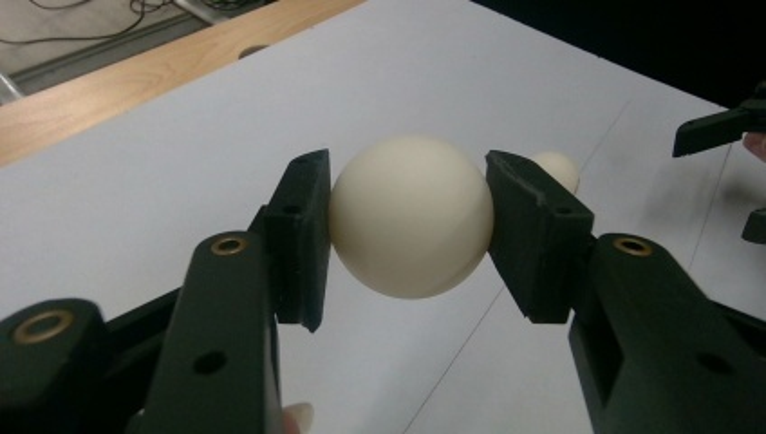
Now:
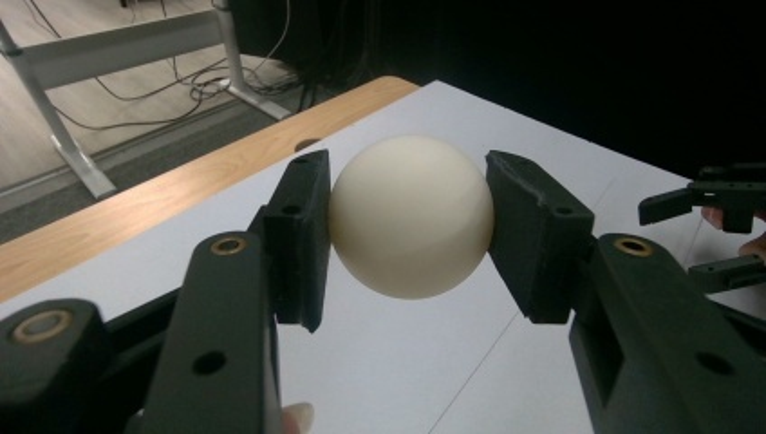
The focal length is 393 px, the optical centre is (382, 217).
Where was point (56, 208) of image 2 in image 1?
out of view
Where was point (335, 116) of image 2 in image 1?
[291, 19]
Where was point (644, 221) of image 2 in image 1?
[678, 152]
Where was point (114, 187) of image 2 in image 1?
hidden
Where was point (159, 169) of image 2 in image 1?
hidden
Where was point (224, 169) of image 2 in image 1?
[144, 80]
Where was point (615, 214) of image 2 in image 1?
[630, 144]
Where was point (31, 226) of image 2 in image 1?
out of view
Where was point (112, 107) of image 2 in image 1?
[34, 18]
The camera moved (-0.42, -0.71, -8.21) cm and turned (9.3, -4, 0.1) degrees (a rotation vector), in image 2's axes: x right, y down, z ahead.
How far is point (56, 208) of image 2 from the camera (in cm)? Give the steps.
In image 1: out of view, so can't triangulate
Depth by eye ≈ 140.7 cm
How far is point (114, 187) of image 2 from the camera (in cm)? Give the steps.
In image 1: hidden, so can't triangulate
Depth by eye ≈ 151.3 cm
